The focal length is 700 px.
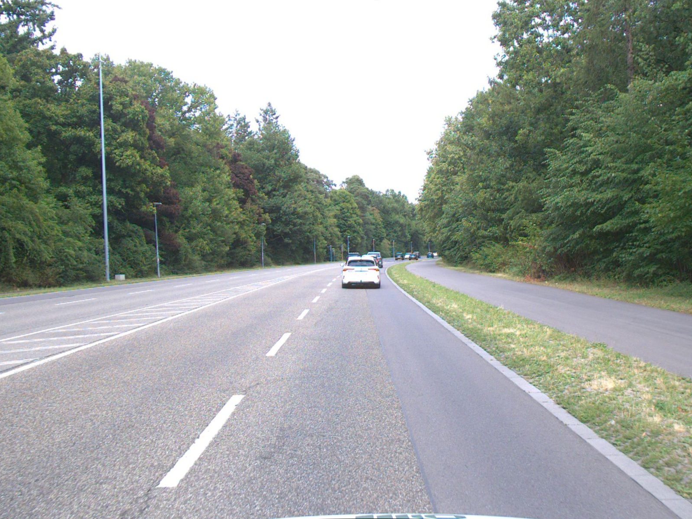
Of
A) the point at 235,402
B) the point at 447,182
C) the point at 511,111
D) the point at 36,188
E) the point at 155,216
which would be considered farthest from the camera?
the point at 447,182

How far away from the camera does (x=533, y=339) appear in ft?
39.3

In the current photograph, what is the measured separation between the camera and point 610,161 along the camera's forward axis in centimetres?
2482

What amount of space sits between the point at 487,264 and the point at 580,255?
49.2 feet

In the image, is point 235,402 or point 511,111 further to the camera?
point 511,111

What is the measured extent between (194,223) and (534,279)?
39630mm

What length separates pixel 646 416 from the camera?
6419mm

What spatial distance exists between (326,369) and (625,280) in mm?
19873

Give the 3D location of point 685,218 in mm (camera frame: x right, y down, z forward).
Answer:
(8952, -1030, 18081)

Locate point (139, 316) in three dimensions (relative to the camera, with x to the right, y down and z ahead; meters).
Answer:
(-5.11, 1.35, 17.60)

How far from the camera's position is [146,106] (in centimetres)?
5650

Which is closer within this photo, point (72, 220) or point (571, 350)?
point (571, 350)

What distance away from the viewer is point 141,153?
5018 cm

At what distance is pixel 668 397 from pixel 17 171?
38913 mm

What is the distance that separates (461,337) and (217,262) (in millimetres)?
60826

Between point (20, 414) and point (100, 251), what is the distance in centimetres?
4021

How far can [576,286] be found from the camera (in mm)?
25588

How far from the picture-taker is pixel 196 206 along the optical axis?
6408cm

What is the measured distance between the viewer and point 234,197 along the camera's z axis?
7686 centimetres

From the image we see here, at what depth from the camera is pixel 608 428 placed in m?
6.18

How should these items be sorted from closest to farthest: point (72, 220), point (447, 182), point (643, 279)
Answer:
point (643, 279)
point (72, 220)
point (447, 182)

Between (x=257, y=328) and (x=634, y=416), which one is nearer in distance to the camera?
(x=634, y=416)

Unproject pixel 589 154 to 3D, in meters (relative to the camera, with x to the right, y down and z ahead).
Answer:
(9.70, -4.01, 27.45)
